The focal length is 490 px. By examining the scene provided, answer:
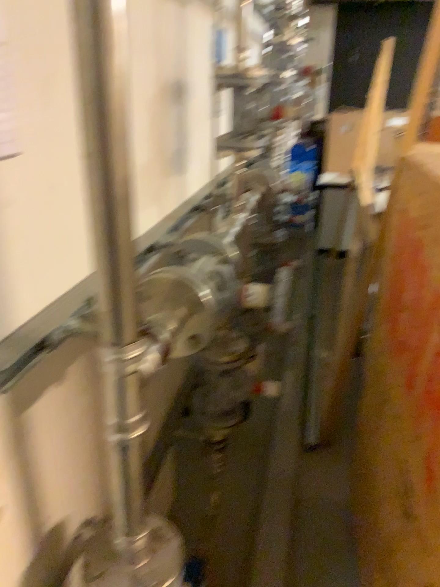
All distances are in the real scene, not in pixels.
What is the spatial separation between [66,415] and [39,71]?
610 millimetres

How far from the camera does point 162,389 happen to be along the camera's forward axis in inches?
56.5

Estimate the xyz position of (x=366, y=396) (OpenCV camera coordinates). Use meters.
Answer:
(0.45, 0.33, 1.49)

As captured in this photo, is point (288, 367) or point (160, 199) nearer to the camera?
point (160, 199)

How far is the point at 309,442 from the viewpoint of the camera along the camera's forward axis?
2426 mm

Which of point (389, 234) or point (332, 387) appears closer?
point (389, 234)

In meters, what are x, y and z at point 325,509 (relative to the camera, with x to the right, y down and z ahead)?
(0.44, 0.92, 2.04)

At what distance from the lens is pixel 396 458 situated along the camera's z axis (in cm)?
112

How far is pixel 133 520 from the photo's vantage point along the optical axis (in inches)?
38.1

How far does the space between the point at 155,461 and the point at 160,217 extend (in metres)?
0.76

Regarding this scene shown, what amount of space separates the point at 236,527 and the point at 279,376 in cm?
96

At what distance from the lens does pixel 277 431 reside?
237 cm

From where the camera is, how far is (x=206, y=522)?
1949mm

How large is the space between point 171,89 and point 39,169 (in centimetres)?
85

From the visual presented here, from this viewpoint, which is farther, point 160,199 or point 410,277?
point 160,199

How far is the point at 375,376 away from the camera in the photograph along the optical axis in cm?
139

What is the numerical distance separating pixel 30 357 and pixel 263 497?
5.00ft

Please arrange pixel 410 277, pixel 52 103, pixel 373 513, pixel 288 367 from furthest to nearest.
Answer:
pixel 288 367 > pixel 373 513 > pixel 410 277 > pixel 52 103

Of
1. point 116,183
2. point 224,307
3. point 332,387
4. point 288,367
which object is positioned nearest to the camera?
point 116,183

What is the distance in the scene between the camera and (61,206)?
837 millimetres

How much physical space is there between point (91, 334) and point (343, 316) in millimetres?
1474

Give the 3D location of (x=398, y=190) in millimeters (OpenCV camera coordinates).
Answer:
(494, -266, 1349)

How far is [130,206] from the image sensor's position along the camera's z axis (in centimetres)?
98
